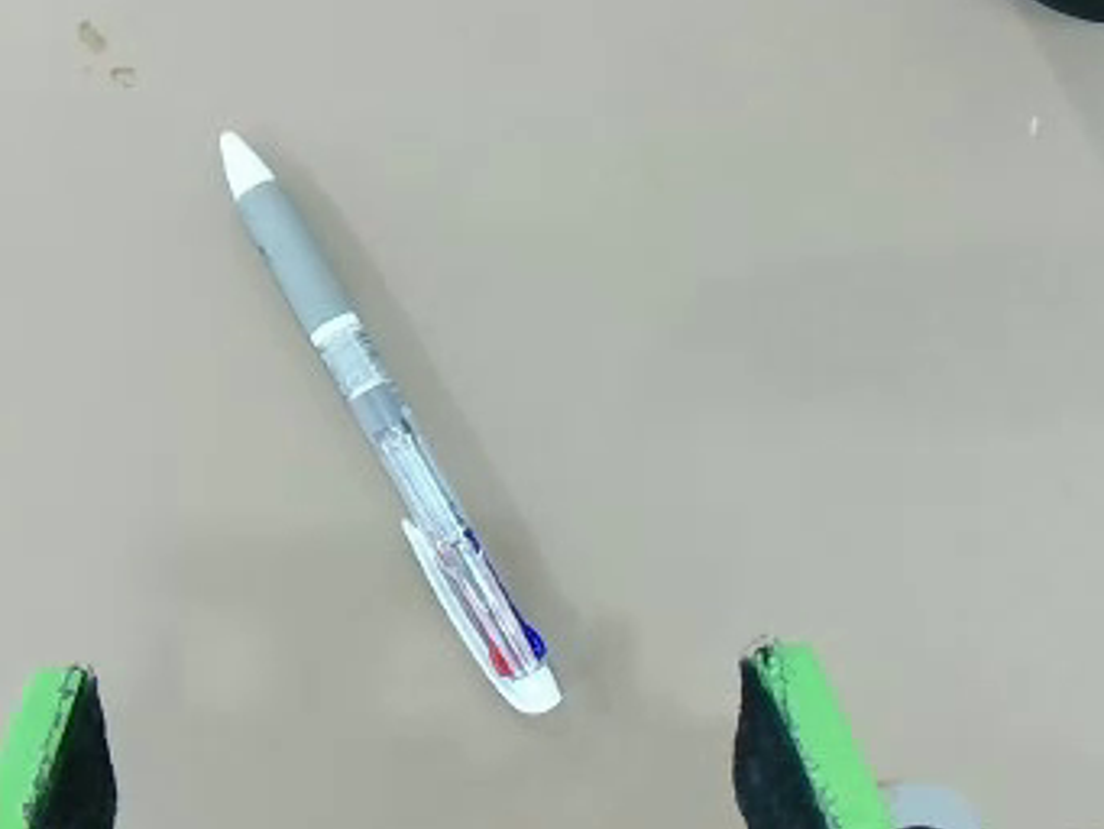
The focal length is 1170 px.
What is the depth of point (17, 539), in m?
0.26
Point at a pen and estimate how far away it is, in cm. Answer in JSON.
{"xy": [503, 642], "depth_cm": 23.4}
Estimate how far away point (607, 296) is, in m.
0.25
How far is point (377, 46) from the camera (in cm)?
26.0
